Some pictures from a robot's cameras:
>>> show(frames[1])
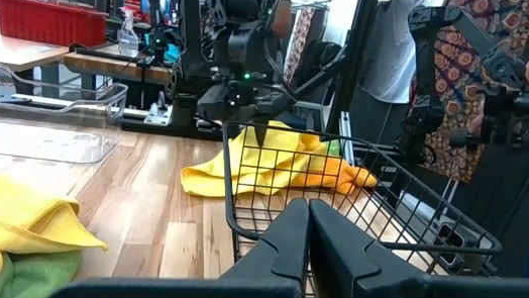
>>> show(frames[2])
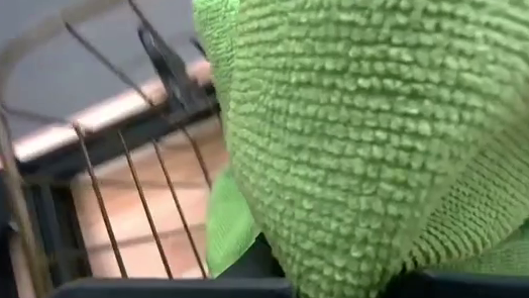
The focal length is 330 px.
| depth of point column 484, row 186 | 7.3 cm |
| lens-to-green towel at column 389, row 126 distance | 5.7 cm |
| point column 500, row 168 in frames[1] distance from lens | 211.2 cm |
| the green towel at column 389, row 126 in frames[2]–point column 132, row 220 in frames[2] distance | 25.4 cm |
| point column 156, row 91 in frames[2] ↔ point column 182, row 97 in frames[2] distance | 2.8 cm |
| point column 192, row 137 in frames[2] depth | 26.6 cm |
